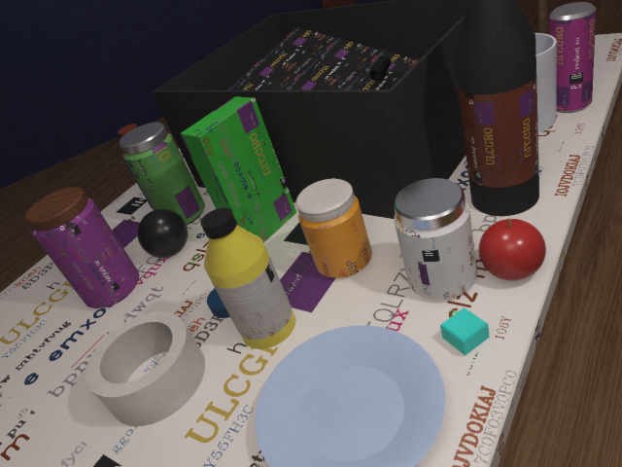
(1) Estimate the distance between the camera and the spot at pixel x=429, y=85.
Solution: 0.588 m
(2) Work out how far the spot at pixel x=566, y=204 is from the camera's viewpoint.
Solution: 0.573 m
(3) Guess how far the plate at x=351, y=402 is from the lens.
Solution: 0.448 m
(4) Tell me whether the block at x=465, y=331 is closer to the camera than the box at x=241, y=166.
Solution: Yes
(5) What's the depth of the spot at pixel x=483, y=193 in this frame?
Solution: 0.583 m
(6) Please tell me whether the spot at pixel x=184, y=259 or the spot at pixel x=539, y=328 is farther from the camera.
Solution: The spot at pixel x=184, y=259
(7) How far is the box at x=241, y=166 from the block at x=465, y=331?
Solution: 0.322 m
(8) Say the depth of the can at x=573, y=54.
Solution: 0.665 m
